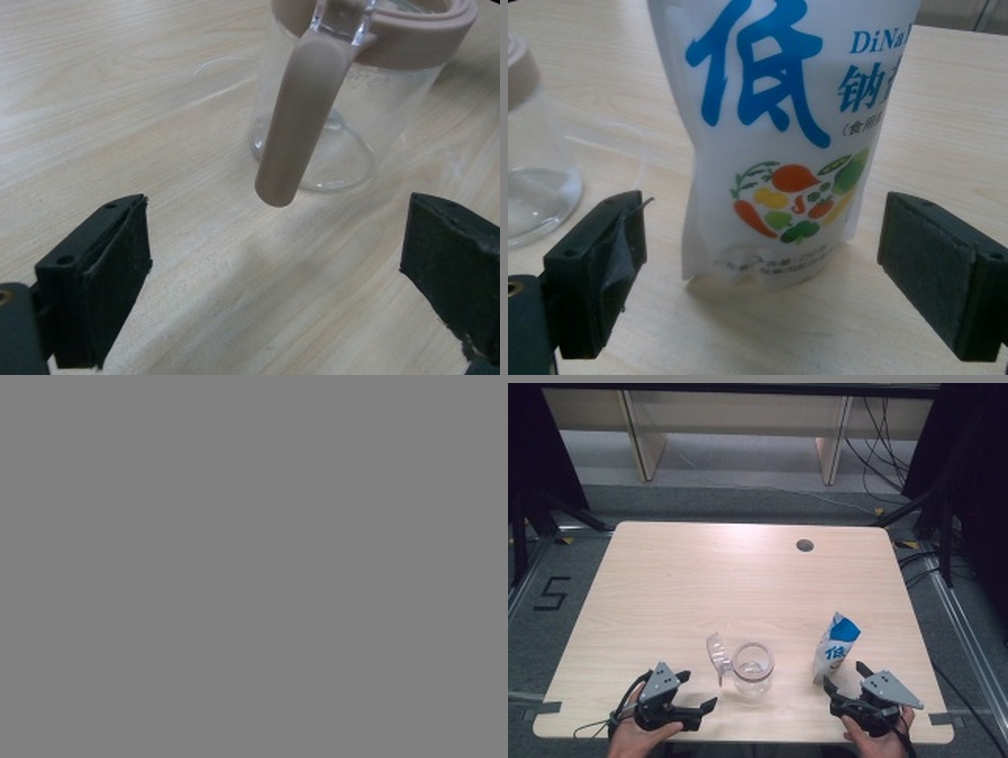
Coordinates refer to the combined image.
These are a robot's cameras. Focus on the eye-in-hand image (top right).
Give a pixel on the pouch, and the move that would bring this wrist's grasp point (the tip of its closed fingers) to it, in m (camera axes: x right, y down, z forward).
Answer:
(783, 133), offset (0.008, -0.023, -0.011)

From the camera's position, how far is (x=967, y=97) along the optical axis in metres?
0.32

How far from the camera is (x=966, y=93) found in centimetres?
33.0

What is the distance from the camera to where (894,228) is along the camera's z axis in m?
0.10

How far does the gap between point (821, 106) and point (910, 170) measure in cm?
16.6

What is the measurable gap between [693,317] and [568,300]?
0.324 ft

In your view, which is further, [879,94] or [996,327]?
[879,94]

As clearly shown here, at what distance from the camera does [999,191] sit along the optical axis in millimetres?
228

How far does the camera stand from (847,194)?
0.13m

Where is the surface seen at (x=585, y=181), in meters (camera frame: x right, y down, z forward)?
(-0.117, -0.004, 0.221)

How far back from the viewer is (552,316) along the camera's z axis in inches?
2.38

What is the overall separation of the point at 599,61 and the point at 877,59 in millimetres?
363

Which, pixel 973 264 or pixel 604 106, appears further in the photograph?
pixel 604 106

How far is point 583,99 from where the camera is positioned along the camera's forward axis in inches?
12.05

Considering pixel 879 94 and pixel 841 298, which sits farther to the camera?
pixel 841 298

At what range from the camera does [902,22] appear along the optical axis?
0.306ft

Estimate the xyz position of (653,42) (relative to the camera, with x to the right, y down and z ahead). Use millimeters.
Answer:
(-129, -180, 412)

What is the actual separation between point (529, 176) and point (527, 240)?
40 mm
